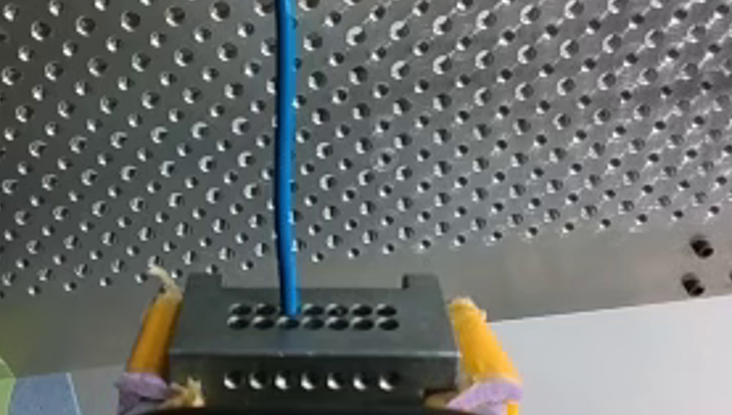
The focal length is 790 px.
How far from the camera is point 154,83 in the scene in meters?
0.369

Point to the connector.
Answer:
[310, 358]

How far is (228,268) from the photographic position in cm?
44.2

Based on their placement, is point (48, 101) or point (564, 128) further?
point (564, 128)

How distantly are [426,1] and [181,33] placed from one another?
0.113 meters

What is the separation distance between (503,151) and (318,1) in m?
0.128

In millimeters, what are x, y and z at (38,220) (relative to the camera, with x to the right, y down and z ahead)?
(-172, 7, 406)

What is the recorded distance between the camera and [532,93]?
40.0 centimetres

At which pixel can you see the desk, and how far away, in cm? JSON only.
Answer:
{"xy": [6, 64], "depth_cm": 35.4}

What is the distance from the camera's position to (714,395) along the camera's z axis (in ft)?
2.447

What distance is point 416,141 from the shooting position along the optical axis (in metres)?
0.408

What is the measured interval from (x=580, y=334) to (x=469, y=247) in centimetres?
27.8

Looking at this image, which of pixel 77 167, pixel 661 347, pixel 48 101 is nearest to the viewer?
pixel 48 101

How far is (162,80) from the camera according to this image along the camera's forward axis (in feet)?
1.216

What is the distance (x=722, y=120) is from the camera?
0.425 meters

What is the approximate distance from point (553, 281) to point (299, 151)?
0.178 meters

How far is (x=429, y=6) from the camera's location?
1.199ft

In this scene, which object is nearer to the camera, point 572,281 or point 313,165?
point 313,165

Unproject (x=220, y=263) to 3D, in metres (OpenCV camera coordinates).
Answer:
(-0.081, 0.031, 0.440)
